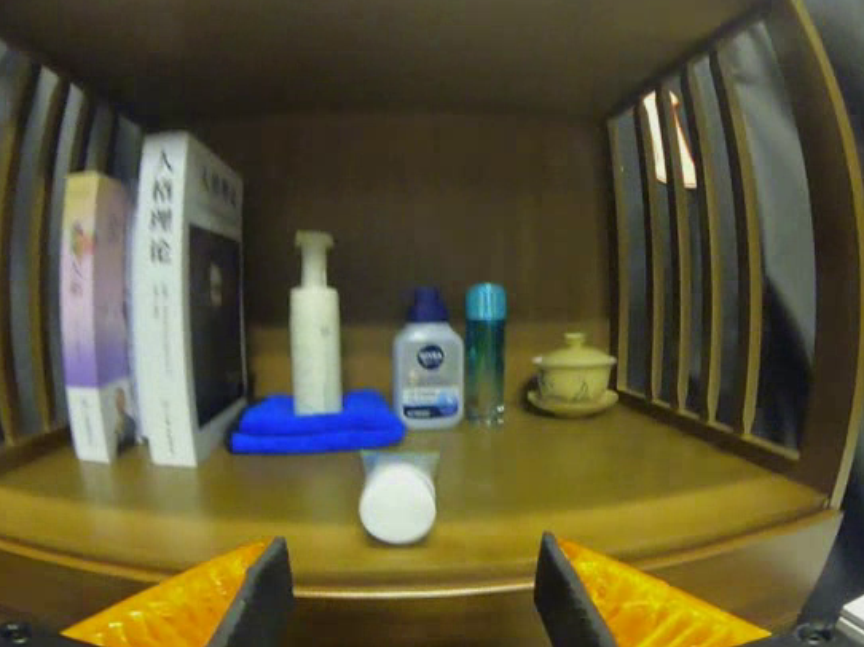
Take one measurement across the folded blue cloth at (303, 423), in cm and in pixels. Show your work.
Real size ≈ 12.3 cm
Opposite edges: (235, 427), (398, 418)
Apparent size = √((398 - 235)² + (427 - 418)²) = 163 px
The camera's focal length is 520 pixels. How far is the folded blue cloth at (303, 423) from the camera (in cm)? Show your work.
Depth = focal length · real size / apparent size = 520 · 12.3 / 163 = 39.2 cm
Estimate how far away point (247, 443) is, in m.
0.356
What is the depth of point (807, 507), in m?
0.222
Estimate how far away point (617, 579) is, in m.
0.114
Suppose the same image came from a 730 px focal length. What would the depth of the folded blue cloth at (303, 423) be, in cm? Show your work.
Depth = focal length · real size / apparent size = 730 · 12.3 / 163 = 55.1 cm
